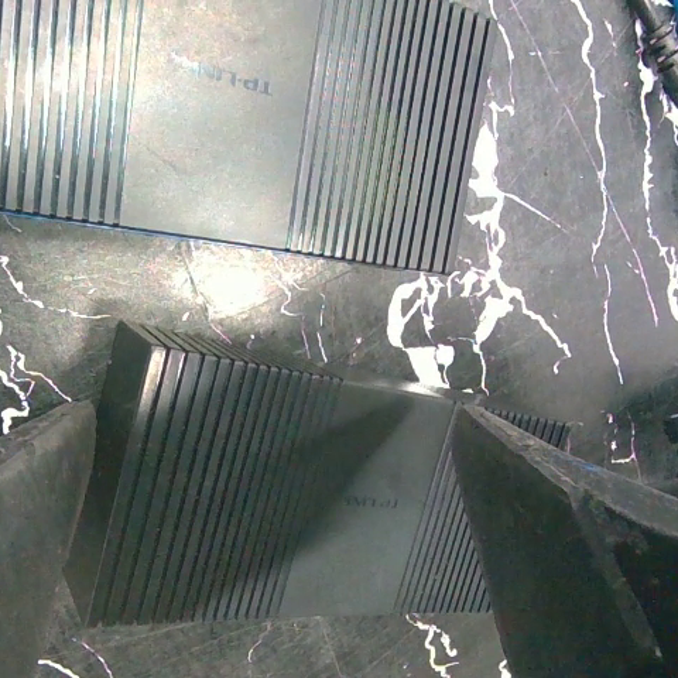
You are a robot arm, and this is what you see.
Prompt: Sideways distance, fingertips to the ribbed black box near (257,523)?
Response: left by 3 mm

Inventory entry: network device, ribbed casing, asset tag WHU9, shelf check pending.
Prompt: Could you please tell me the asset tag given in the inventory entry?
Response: WHU9

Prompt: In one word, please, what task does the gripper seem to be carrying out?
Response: Grasping

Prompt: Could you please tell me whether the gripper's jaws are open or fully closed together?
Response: Open, spread apart

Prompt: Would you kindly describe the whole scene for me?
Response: Two dark, ribbed TP-LINK boxes rest on a dark marble-patterned surface with white veins. The jaws of a gripper reach in from the lower left and lower right, around the nearer box. Bright light reflects off the surface and the farther box, and part of a dark cable-like object shows in the top right corner.

